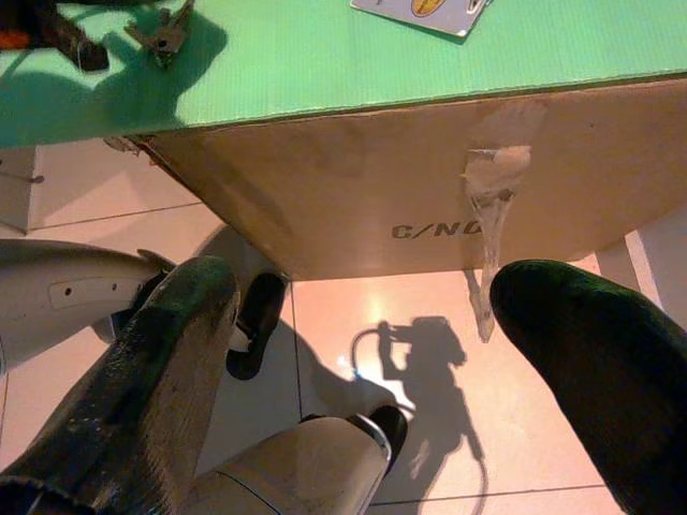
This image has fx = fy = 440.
- Please report the distance between the lens and pixel (397, 226).
- approximately 491 millimeters
- Please report the distance between the lens and pixel (384, 377).
- approximately 697 millimeters
- Say the depth of pixel (308, 141).
- approximately 316 millimeters
- What's the depth to pixel (262, 129)?
- approximately 298 millimeters
- I need to know: is pixel (68, 325) over 200 millimeters from the camera?
- yes
- Tell me the distance between the camera and pixel (673, 394).
- approximately 58 millimeters
- What distance is pixel (604, 355) from the camera at?
- approximately 69 millimeters
